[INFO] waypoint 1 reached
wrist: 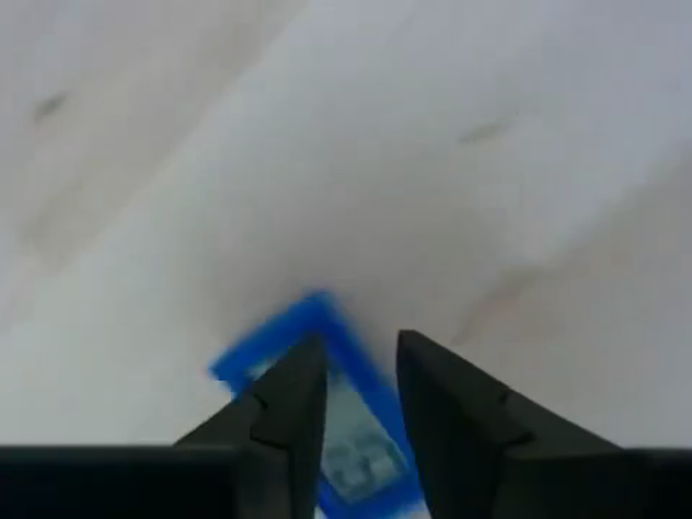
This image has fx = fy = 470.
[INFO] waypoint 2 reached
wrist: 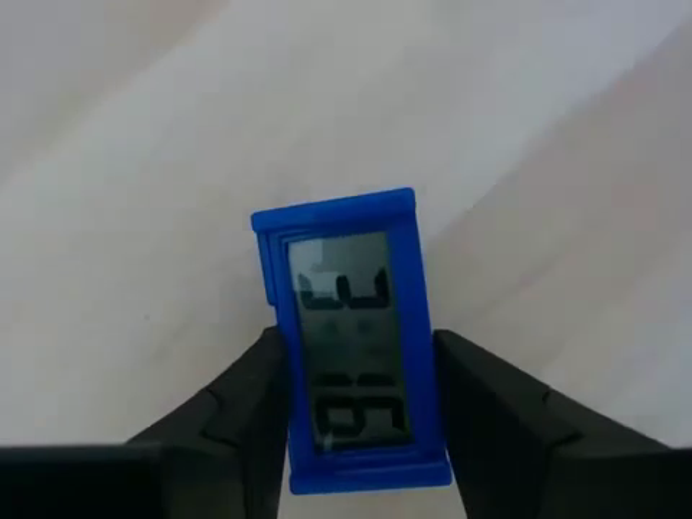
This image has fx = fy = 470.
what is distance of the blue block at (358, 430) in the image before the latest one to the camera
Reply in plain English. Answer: 12.6 centimetres from the camera.
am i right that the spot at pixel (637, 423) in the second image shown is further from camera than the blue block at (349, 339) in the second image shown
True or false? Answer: True
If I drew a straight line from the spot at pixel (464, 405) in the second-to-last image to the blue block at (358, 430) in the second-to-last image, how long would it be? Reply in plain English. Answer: The distance is about 6.2 centimetres.
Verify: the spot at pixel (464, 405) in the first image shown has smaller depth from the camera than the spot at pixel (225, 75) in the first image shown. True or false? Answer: True
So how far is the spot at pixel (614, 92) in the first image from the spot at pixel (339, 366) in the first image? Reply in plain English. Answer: Just about 9.3 centimetres.
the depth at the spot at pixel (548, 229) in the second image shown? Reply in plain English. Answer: About 13.1 centimetres.
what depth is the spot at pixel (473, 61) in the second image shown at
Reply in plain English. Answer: The camera is 13.4 centimetres from the spot at pixel (473, 61) in the second image shown.
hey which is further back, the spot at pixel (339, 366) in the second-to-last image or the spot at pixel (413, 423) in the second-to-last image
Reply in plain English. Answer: The spot at pixel (339, 366) in the second-to-last image is more distant.
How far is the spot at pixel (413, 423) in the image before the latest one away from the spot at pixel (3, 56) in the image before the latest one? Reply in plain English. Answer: I get 13.5 centimetres.
